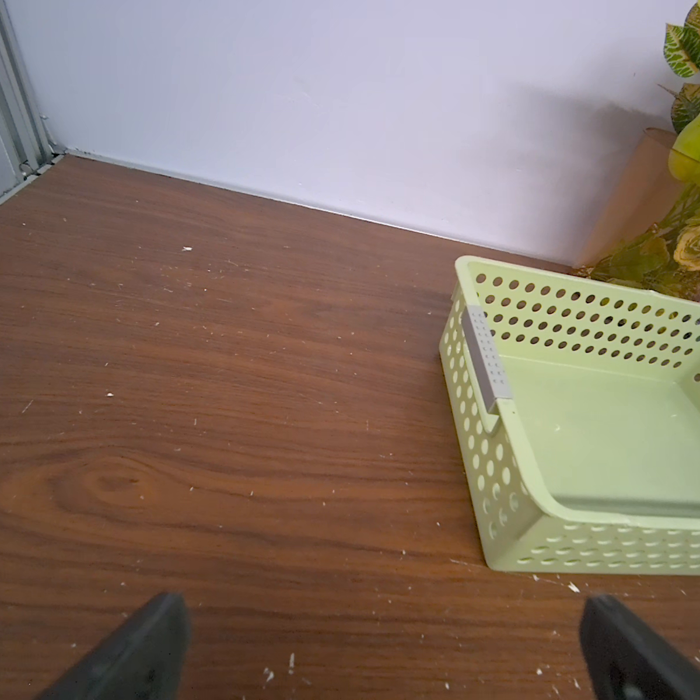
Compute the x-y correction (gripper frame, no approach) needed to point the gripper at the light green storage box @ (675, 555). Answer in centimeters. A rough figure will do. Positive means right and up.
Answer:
[16, -10]
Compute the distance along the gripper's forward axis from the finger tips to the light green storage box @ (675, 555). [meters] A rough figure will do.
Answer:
0.09
